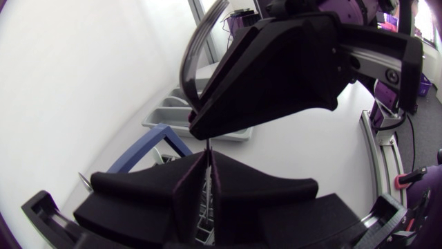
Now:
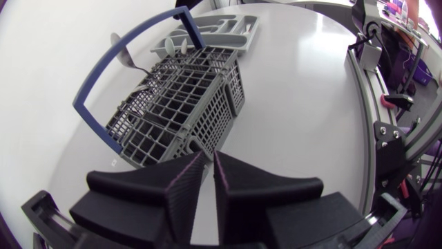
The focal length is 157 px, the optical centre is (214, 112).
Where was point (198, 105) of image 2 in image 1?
out of view
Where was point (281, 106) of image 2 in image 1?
hidden
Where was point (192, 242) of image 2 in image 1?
out of view
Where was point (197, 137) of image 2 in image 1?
out of view
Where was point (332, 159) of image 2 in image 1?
out of view
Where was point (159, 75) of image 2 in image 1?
hidden
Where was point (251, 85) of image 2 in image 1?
hidden
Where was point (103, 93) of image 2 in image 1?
[96, 160]
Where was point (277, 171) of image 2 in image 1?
out of view
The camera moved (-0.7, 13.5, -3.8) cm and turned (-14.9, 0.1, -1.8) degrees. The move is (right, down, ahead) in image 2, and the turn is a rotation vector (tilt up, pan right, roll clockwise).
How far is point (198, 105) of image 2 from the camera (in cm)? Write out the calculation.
Same point in image 1: out of view, so can't triangulate
Depth: about 19.1 cm
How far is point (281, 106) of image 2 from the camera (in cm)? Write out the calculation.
Same point in image 1: hidden, so can't triangulate
Depth: about 29.0 cm
